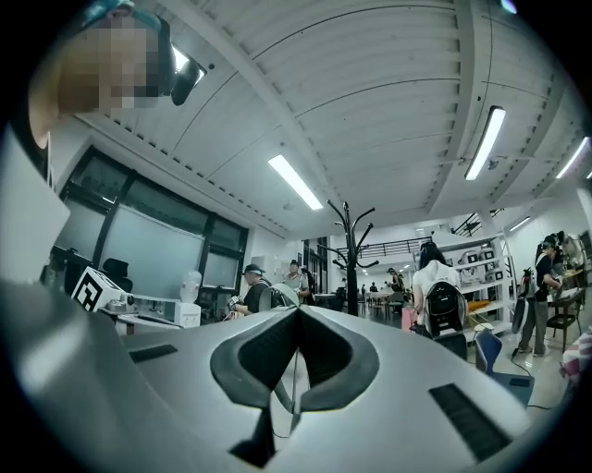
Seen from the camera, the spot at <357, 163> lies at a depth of one hundred seventy-nine centimetres.
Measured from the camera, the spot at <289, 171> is one hundred fifty-four centimetres away.
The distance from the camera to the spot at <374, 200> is two hundred fifty-three centimetres.
